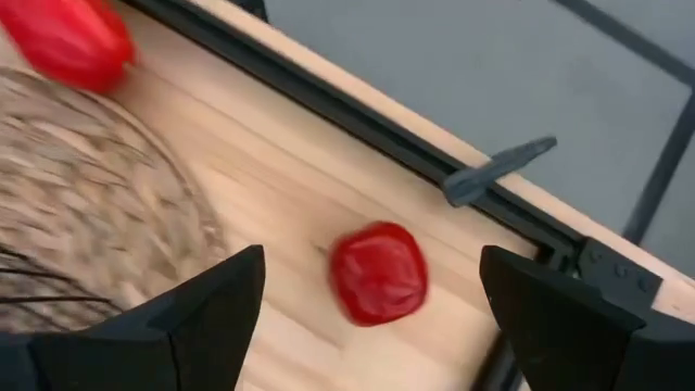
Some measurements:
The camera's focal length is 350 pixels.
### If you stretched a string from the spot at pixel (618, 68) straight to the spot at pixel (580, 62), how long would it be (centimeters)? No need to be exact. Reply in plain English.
In the real scene, the spot at pixel (618, 68) and the spot at pixel (580, 62) are separated by 14 centimeters, point to point.

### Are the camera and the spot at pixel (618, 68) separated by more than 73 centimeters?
Yes

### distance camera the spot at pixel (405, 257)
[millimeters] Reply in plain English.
From where the picture was taken, the spot at pixel (405, 257) is about 214 millimeters away.

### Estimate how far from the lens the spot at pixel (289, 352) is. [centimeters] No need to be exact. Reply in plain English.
The spot at pixel (289, 352) sits 24 centimeters from the camera.

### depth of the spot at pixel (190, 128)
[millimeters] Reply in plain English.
The spot at pixel (190, 128) is at a depth of 252 millimeters.

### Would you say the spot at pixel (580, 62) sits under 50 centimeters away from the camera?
No

